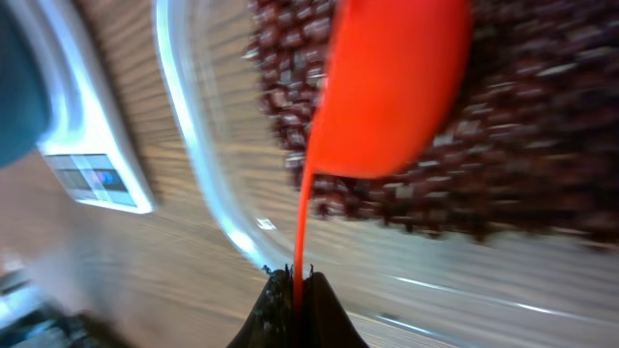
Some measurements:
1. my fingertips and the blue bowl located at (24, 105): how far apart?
24.6 cm away.
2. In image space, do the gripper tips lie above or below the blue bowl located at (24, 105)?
The gripper tips appear below the blue bowl located at (24, 105) in the frame.
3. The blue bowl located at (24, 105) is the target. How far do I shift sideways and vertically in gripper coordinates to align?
It's 19.8 cm to the left and 2.3 cm up in the gripper's frame.
